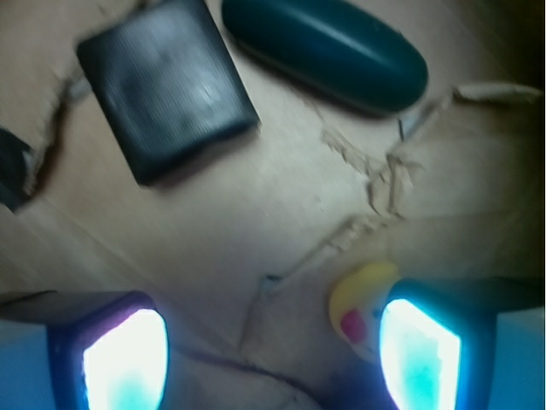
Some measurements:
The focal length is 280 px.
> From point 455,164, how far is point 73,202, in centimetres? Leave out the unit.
14.4
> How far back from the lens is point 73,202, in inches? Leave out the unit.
4.1
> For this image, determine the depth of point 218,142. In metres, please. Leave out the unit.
0.084
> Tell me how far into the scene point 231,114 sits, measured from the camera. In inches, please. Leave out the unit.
3.2
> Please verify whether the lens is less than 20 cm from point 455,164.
Yes
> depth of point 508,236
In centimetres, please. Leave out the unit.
10.2
